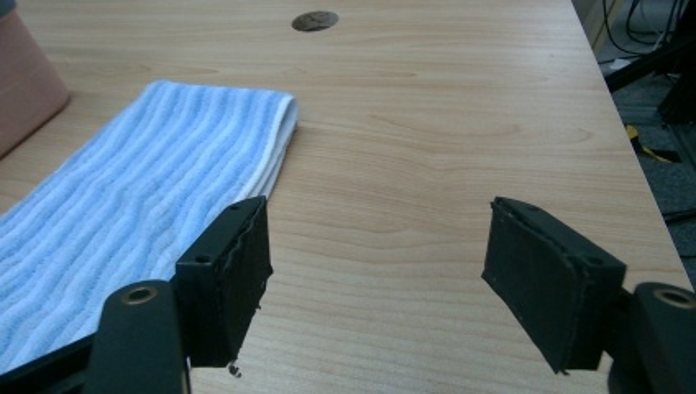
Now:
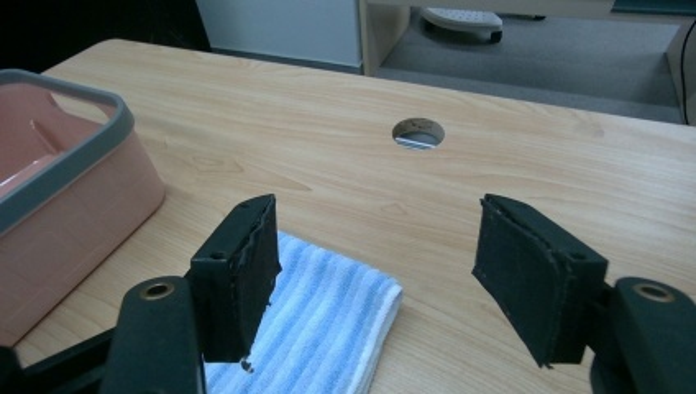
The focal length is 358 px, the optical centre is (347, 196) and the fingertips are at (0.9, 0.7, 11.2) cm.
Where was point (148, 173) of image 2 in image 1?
[45, 65]
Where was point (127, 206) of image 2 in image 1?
[26, 95]
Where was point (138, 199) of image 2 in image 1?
[39, 91]
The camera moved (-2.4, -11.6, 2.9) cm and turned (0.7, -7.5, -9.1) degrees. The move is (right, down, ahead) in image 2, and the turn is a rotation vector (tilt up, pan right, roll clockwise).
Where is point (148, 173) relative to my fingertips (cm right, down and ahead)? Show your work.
In image 1: (45, 65)
Lens distortion: small
With the camera's turn undone = (45, 65) rotated by (-0.7, 7.5, 9.1) degrees = (140, 43)
Shift in y = 43 - 173 = -130 px
Pixels from centre = 43 - 196 = -153 px
Depth = (focal length · move down - pixels from centre · move ahead) / shift = (358 · (-11.6) - (-153) · 2.9) / (-130) = (-4152.8 - (-443.7)) / (-130) = -3709.1 / (-130) = 28.5 cm
Right of the camera = (x - centre x) · depth / focal length = (148 - 347) · 28.5 / 358 = -15.8 cm
Down from the camera = (y - centre y) · depth / focal length = (173 - 196) · 28.5 / 358 = -1.8 cm
Offset = (right, down, depth) - fingertips = (-15.8, -1.8, 28.5) - (0.9, 0.7, 11.2) = (-16.7, -2.5, 17.3) cm
If I closed now, would that point be between the fingertips? no
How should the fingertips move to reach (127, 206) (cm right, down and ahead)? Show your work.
In image 1: (26, 95)
Lens distortion: small
With the camera's turn undone = (26, 95) rotated by (-0.7, 7.5, 9.1) degrees = (120, 68)
Shift in y = 68 - 206 = -138 px
Pixels from centre = 68 - 196 = -128 px
Depth = (focal length · move down - pixels from centre · move ahead) / shift = (358 · (-11.6) - (-128) · 2.9) / (-138) = (-4152.8 - (-371.2)) / (-138) = -3781.6 / (-138) = 27.4 cm
Right of the camera ≈ -17.0 cm
Down from the camera ≈ 0.7 cm
Offset = (right, down, depth) - fingertips = (-17.0, 0.7, 27.4) - (0.9, 0.7, 11.2) = (-17.9, 0.0, 16.2) cm
If I closed now, would that point be between the fingertips? no
